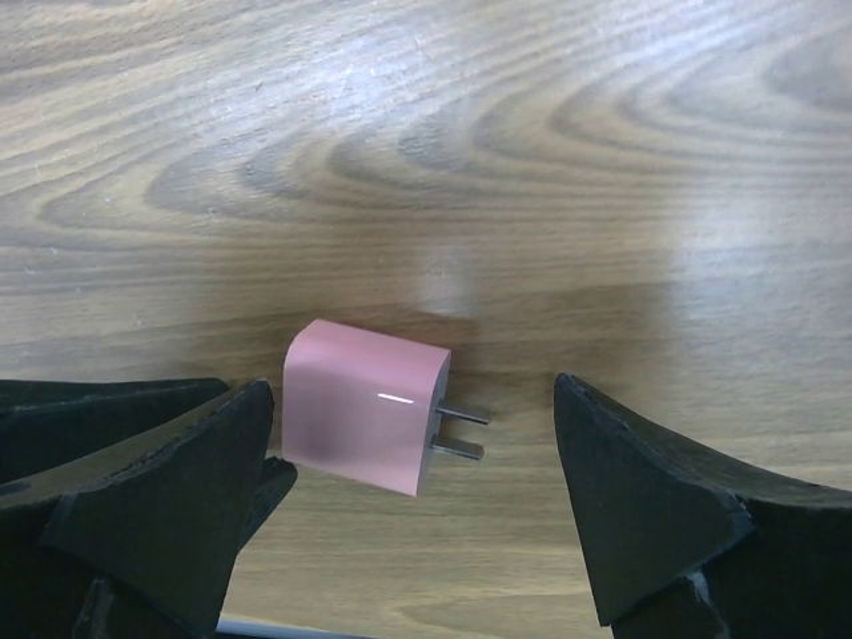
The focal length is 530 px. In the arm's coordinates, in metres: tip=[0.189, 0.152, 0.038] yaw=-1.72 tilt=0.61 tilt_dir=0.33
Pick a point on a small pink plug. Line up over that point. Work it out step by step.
Small pink plug: at (366, 424)
Where the gripper would land: (410, 391)
Gap right in the picture ~ -0.008 m
Gap up in the picture ~ -0.005 m
Picture right, in the arm's axes = (cos(yaw), sin(yaw)) = (cos(-1.72), sin(-1.72)) = (-0.149, -0.989)
Picture up, in the arm's axes = (-sin(yaw), cos(yaw)) = (0.989, -0.149)
Move = gap right * picture right + gap up * picture up = -0.008 * (-0.149, -0.989) + (-0.005) * (0.989, -0.149) = (-0.004, 0.009) m
New position = tip + move = (0.189, 0.152) + (-0.004, 0.009) = (0.185, 0.161) m
Length of the move = sqrt((-0.004)**2 + 0.009**2) = 0.010 m
Lined up already (within 0.02 m)? 0.010 < 0.02, so yes
